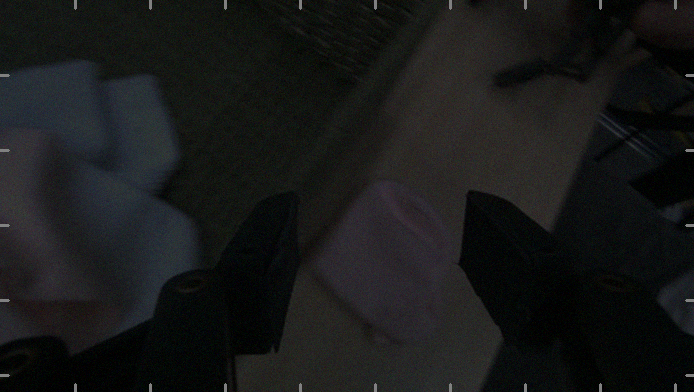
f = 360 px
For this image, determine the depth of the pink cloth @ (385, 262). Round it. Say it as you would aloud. Twenty-five centimetres.
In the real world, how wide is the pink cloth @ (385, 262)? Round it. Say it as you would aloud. Nine centimetres.
